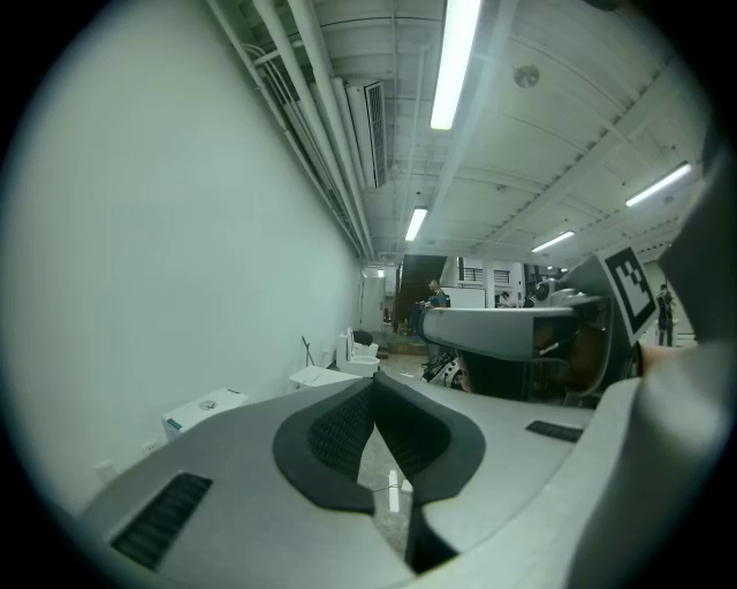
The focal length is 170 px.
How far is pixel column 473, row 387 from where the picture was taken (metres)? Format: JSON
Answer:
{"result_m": 0.130}
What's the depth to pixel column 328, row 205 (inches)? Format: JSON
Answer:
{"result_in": 87.2}
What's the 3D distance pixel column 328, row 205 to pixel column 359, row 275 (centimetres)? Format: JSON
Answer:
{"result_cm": 248.6}
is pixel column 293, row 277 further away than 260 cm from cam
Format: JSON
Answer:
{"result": false}
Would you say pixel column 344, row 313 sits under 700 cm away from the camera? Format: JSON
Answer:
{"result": true}
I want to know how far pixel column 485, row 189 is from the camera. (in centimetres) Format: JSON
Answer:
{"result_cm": 210.0}
